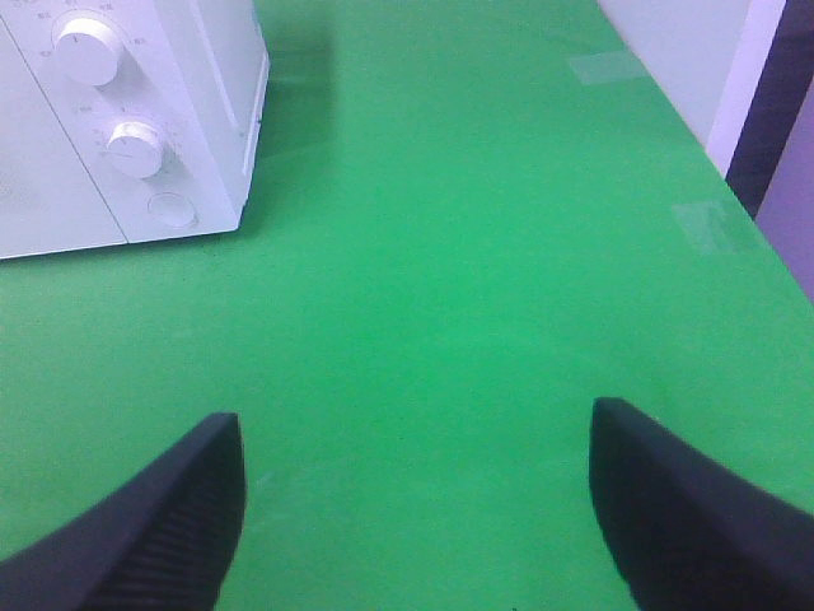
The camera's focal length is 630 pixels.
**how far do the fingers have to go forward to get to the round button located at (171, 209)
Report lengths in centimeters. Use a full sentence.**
Along where the gripper points, the separation between its tips and the round button located at (171, 209) is 39.5 cm.

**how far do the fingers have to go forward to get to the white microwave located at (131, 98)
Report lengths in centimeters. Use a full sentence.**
Along where the gripper points, the separation between its tips and the white microwave located at (131, 98) is 35.4 cm.

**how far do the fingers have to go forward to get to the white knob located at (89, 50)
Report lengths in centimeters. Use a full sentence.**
Along where the gripper points, the separation between its tips and the white knob located at (89, 50) is 32.0 cm.

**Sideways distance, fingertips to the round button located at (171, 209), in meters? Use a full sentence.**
Relative to the jaws, the side-to-side position of the round button located at (171, 209) is 0.179 m to the left.

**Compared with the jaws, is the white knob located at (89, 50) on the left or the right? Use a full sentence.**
To bring the tool in line with the white knob located at (89, 50), nudge it left.

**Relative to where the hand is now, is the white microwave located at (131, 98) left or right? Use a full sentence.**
Compared with the jaws, the white microwave located at (131, 98) is off to the left.

